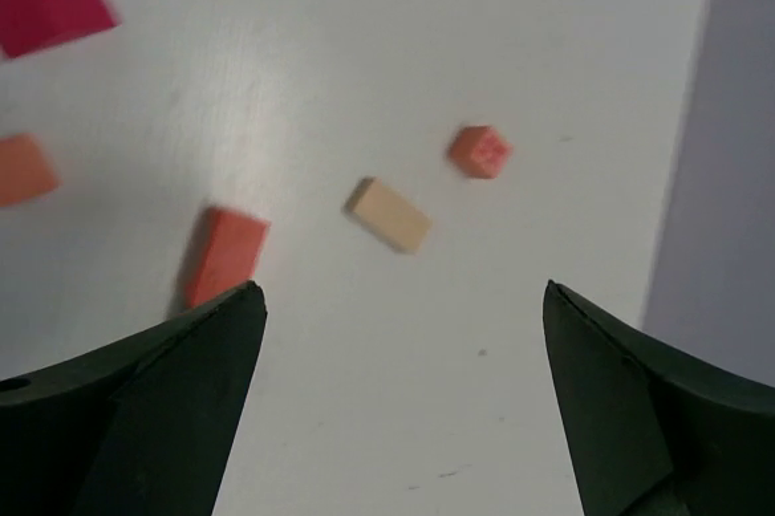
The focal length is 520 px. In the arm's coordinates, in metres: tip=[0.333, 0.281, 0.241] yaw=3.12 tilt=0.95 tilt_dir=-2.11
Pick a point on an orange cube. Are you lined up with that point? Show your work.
Orange cube: at (28, 175)
Where the gripper would land, going straight down: (230, 235)
Error right in the picture ≈ -0.095 m
Error up in the picture ≈ 0.034 m
Picture right, in the arm's axes = (cos(yaw), sin(yaw)) = (cos(3.12), sin(3.12)) = (-1.000, 0.022)
Picture up, in the arm's axes = (-sin(yaw), cos(yaw)) = (-0.022, -1.000)
Move = error right × picture right + error up × picture up = -0.095 × (-1.000, 0.022) + 0.034 × (-0.022, -1.000) = (0.094, -0.036) m
Target = tip + move = (0.333, 0.281) + (0.094, -0.036) = (0.427, 0.245) m
Distance to move = √(0.094² + (-0.036)²) = 0.101 m
Lined up (within 0.02 m)? 0.101 ≥ 0.02, so no
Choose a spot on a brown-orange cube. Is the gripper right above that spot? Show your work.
Brown-orange cube: at (479, 151)
Where the gripper would land, going straight down: (230, 235)
Error right in the picture ≈ 0.181 m
Error up in the picture ≈ 0.056 m
Picture right, in the arm's axes = (cos(yaw), sin(yaw)) = (cos(3.12), sin(3.12)) = (-1.000, 0.022)
Picture up, in the arm's axes = (-sin(yaw), cos(yaw)) = (-0.022, -1.000)
Move = error right × picture right + error up × picture up = 0.181 × (-1.000, 0.022) + 0.056 × (-0.022, -1.000) = (-0.182, -0.052) m
Target = tip + move = (0.333, 0.281) + (-0.182, -0.052) = (0.151, 0.229) m
Distance to move = √((-0.182)² + (-0.052)²) = 0.189 m
Lined up (within 0.02 m)? 0.189 ≥ 0.02, so no
